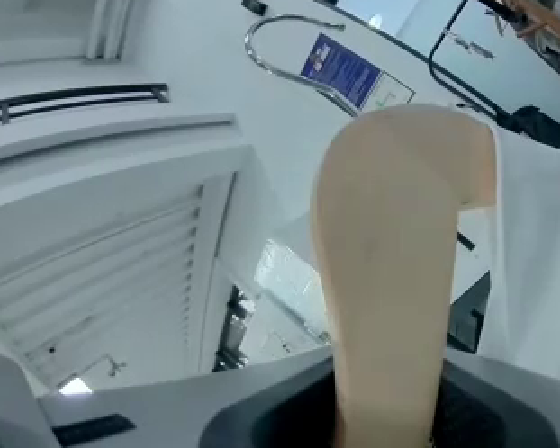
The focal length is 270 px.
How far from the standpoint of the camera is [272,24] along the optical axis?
183.9 cm

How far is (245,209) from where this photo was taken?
2733 mm

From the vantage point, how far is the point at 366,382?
2.98 inches

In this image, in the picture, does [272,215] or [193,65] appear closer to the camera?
[272,215]

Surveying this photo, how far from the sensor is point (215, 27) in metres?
2.434

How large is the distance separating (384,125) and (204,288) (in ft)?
10.872

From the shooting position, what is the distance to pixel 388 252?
8.0 cm

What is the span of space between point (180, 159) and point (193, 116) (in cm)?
34.9

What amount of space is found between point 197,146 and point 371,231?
70.54 inches

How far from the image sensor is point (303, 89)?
1784mm

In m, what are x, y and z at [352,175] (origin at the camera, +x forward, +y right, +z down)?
(0.088, 0.023, -0.016)

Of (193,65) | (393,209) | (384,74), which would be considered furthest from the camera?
(193,65)

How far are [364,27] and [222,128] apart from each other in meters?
1.106

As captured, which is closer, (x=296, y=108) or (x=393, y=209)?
(x=393, y=209)

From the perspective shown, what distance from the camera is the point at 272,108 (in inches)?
82.21

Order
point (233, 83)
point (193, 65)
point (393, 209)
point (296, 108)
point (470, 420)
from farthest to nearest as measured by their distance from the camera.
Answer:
point (193, 65) → point (233, 83) → point (296, 108) → point (393, 209) → point (470, 420)

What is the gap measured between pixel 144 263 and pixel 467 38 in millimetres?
2731

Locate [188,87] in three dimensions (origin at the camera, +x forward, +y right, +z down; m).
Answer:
(3.137, -1.157, -1.543)

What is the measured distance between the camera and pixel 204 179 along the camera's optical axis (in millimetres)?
1851

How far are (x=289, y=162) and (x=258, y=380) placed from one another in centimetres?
209.5

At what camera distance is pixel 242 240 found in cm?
294.3

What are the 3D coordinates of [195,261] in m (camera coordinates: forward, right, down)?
(2.766, -0.817, 0.359)

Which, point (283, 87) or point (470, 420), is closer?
point (470, 420)
